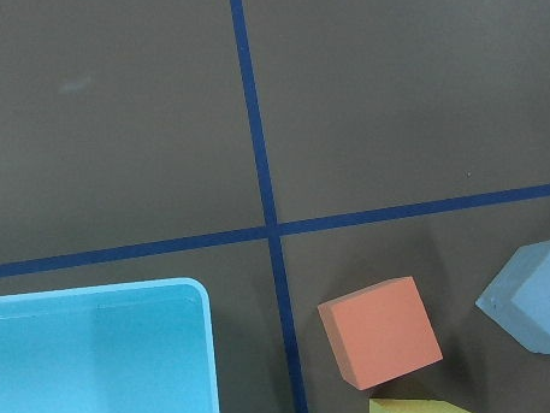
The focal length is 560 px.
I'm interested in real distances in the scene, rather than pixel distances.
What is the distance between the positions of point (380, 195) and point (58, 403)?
0.299 metres

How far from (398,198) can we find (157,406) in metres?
0.252

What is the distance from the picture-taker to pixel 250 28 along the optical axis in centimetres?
47.5

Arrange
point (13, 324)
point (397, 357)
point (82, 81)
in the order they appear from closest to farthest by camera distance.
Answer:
point (397, 357), point (13, 324), point (82, 81)

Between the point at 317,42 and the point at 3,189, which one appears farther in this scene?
the point at 317,42

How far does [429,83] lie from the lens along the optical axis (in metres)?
0.482

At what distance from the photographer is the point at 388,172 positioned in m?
0.466

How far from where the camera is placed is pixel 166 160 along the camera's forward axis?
450 millimetres

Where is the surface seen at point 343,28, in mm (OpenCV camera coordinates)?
(58, -152, 483)

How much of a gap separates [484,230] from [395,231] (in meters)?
0.074

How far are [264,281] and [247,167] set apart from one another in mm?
93

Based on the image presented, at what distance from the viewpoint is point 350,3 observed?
48.7 cm

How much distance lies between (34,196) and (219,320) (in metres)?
0.176

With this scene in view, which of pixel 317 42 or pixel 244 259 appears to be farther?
pixel 317 42

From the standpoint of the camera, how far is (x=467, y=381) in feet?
1.458

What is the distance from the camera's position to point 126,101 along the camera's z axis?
0.455 metres

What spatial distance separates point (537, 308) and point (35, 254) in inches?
14.76

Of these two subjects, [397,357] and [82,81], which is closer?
[397,357]

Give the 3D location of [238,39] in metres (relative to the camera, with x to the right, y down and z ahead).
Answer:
(-0.031, -0.141, 0.473)

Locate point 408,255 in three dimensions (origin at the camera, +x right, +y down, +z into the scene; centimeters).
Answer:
(10.8, 4.0, 45.6)

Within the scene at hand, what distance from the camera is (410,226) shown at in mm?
460

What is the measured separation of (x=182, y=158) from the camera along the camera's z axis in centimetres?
45.1

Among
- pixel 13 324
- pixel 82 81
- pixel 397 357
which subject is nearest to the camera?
pixel 397 357
